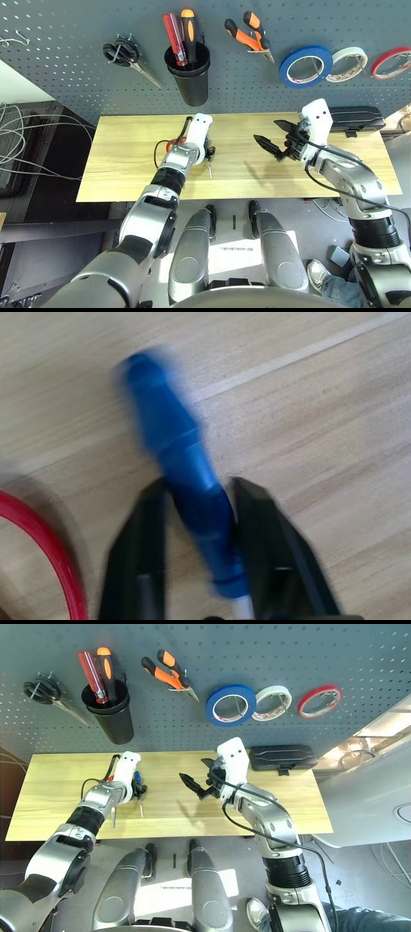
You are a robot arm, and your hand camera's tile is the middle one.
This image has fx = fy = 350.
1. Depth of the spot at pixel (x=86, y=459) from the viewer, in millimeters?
Approximately 137 millimeters
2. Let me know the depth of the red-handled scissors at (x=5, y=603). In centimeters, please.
Approximately 13.9 centimeters
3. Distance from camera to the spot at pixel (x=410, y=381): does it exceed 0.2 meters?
Nope
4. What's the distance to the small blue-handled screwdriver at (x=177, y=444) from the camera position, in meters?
Approximately 0.121 meters
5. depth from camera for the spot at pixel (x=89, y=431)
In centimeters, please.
Approximately 13.6 centimeters
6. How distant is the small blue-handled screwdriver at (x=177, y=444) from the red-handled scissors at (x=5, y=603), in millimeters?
Approximately 100 millimeters
